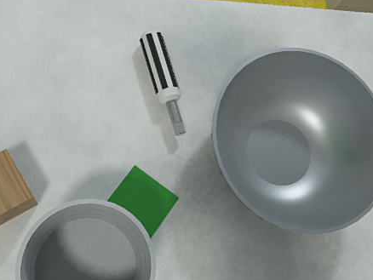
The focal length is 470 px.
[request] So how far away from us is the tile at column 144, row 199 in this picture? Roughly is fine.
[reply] 39 cm
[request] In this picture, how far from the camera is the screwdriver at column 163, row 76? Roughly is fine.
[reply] 40 cm
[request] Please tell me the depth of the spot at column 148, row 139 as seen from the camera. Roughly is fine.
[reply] 41 cm
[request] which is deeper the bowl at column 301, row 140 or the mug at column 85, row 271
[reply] the bowl
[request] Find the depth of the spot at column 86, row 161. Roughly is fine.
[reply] 39 cm
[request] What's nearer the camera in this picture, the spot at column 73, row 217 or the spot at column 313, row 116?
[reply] the spot at column 73, row 217
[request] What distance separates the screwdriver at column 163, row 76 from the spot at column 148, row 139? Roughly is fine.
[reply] 6 cm
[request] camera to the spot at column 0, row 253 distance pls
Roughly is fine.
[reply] 36 cm
